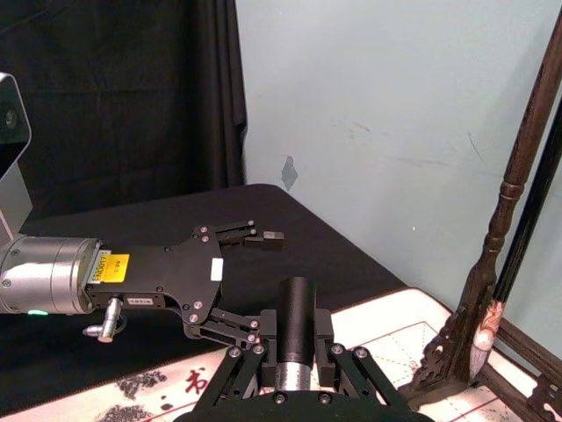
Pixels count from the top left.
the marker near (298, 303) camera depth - 162 mm
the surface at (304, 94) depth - 605 mm
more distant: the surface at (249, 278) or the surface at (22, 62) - the surface at (22, 62)
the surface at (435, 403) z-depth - 300 mm
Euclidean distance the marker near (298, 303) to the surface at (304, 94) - 508 mm
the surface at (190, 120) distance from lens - 856 mm
